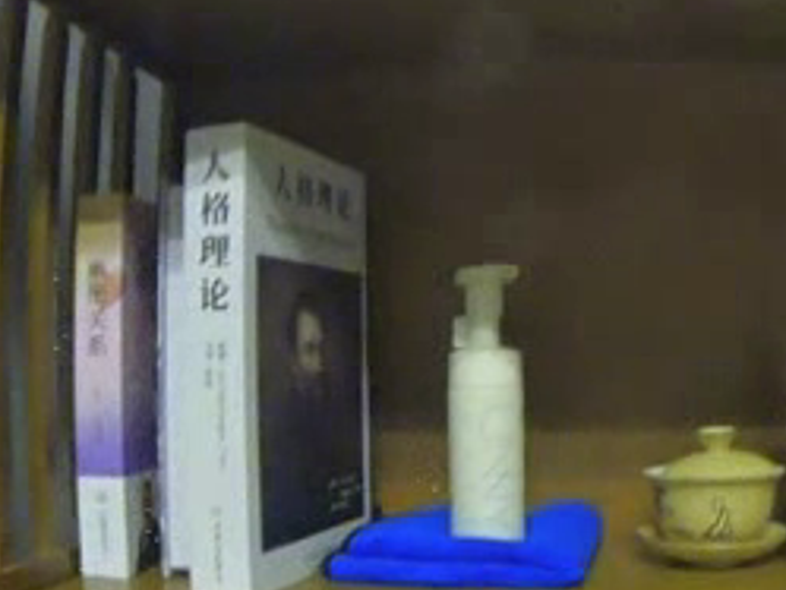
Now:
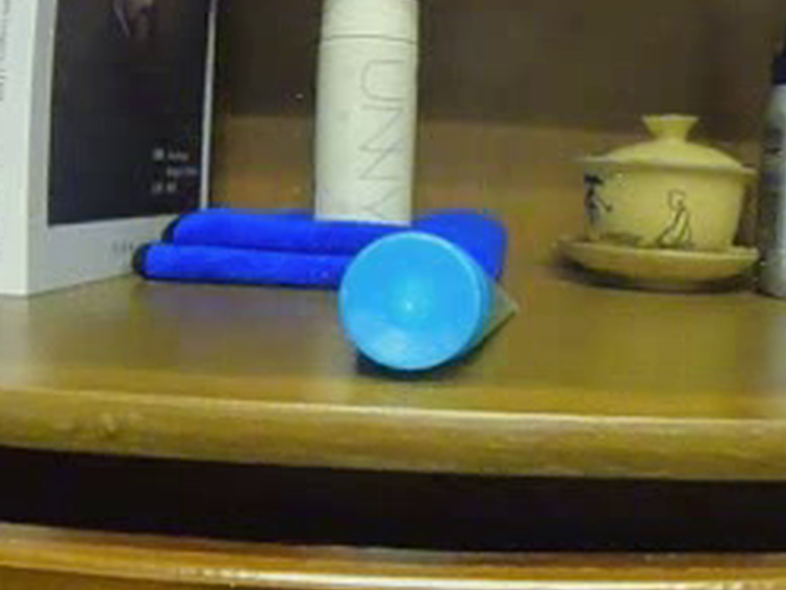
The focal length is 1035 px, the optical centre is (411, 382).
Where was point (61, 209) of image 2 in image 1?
[270, 540]
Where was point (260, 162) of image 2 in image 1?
[406, 469]
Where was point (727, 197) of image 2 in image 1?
[760, 496]
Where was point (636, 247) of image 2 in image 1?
[690, 541]
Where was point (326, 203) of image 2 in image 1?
[460, 519]
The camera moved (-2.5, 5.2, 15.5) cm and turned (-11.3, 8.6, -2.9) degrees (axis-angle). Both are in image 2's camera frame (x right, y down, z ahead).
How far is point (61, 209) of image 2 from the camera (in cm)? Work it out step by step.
In image 1: (270, 540)
Lens distortion: too large to triangulate
Depth: about 34.6 cm
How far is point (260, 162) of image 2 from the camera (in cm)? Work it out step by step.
In image 1: (406, 469)
Lens distortion: too large to triangulate
Depth: about 51.4 cm
